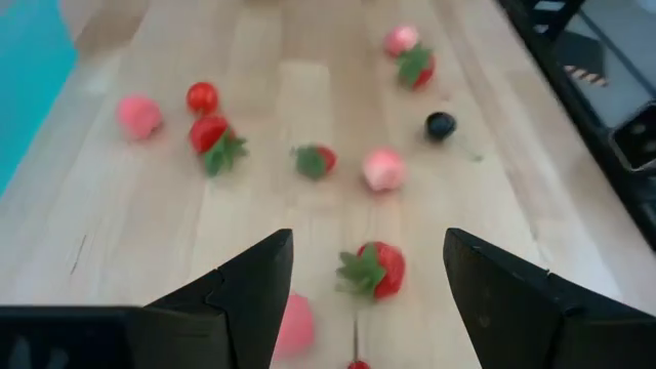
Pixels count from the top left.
Question: If pixel rows were numbered from the bottom of the photo upward, which of the red strawberry near [372, 270] or the red fruit near [201, 93] would sit on a higher-numbered row?
Answer: the red fruit

Question: To swap the places of the red fruit near [201, 93] and the red strawberry near [372, 270], which way in the image must the red strawberry near [372, 270] move, right or left?
Answer: left

Question: As a shutter curtain closes across the frame starting from the right, which is hidden last, the red strawberry near [372, 270] or the red fruit near [201, 93]?
Answer: the red fruit

